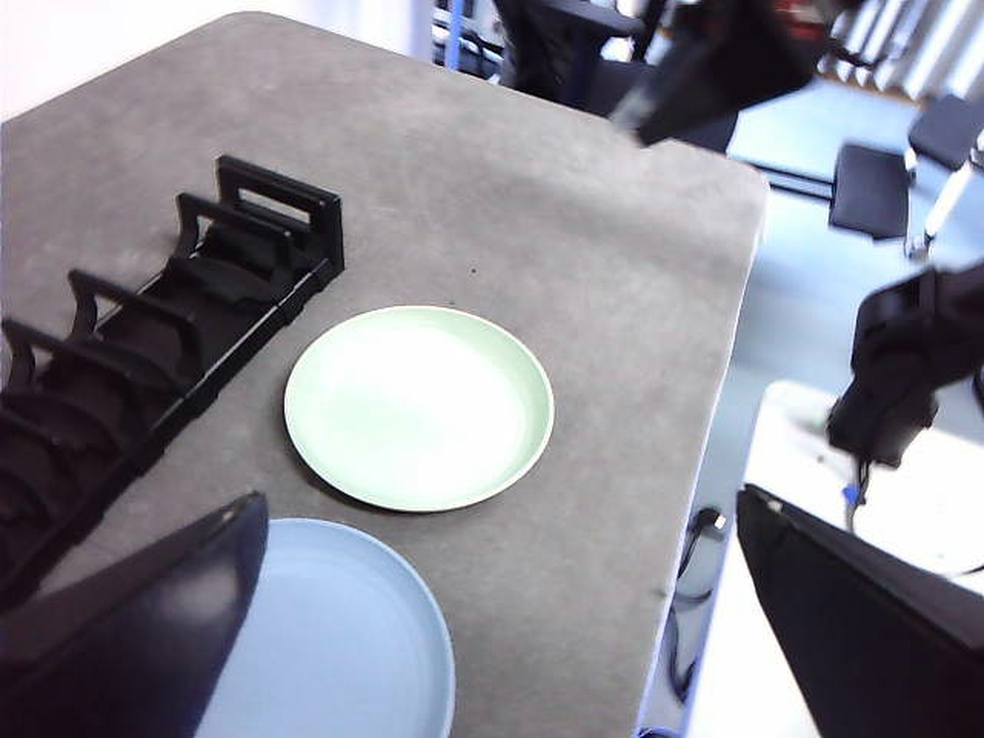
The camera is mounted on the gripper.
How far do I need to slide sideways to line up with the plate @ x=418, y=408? It's 6.6 centimetres left.
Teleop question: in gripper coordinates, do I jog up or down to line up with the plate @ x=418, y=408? Move down.
